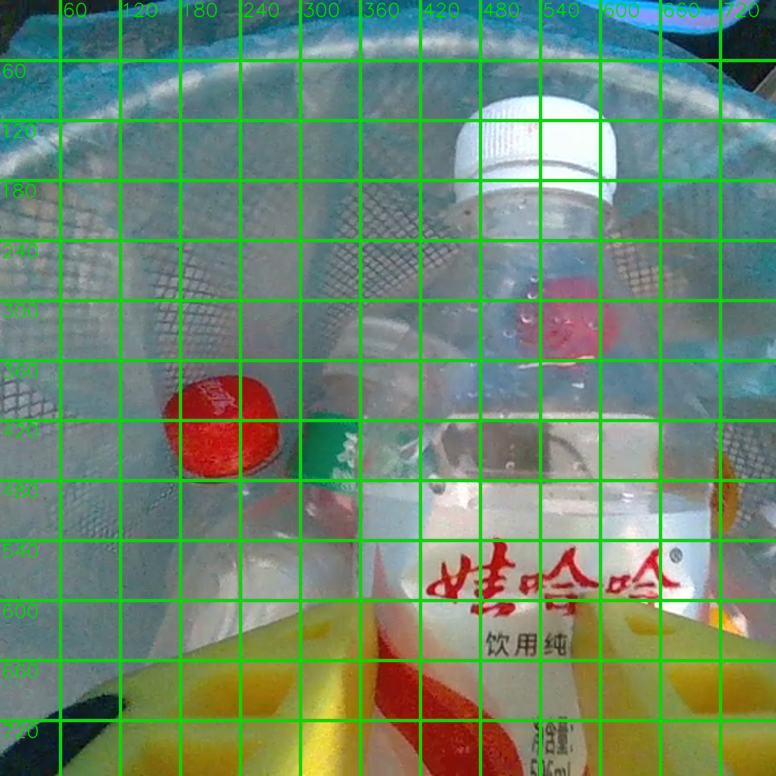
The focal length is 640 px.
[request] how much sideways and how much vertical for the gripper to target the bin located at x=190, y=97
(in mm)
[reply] Left: 49 mm and up: 70 mm
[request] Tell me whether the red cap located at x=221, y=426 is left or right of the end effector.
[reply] Left
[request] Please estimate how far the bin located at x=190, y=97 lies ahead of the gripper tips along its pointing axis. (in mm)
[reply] 50 mm
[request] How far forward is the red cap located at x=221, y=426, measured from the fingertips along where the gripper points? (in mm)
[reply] 82 mm
